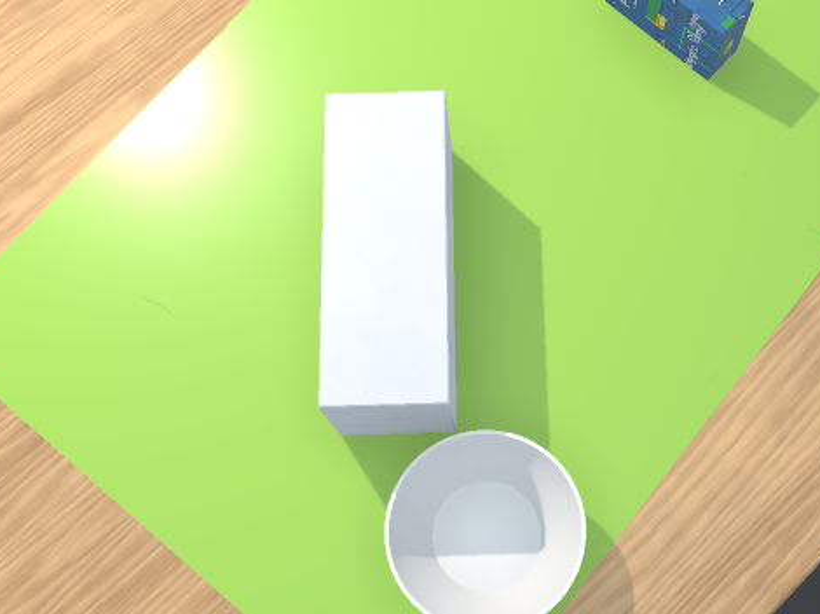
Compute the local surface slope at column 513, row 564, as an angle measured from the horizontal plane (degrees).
0 degrees
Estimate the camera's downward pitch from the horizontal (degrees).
72 degrees
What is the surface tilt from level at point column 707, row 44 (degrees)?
90 degrees
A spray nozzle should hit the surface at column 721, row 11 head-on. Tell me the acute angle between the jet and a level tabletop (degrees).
90 degrees
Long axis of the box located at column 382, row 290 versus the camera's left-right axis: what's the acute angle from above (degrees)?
90 degrees
